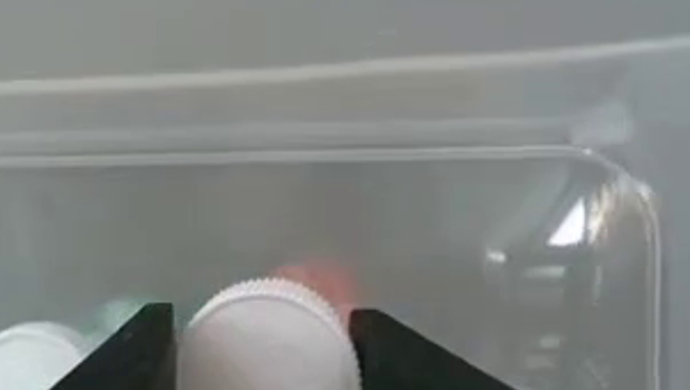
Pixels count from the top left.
### Quick one: the white-capped bottle at (267, 379) or pixel (113, 235), which is farther out from the camera?
[A] pixel (113, 235) [B] the white-capped bottle at (267, 379)
[A]

### What's the straight distance from pixel (26, 67) over to the white-capped bottle at (267, 379)?
[A] 5.5 cm [B] 11.9 cm
[B]

### Camera-to-pixel (26, 67) range?
[A] 18.2 cm [B] 45.4 cm [C] 28.8 cm [D] 11.5 cm
[A]

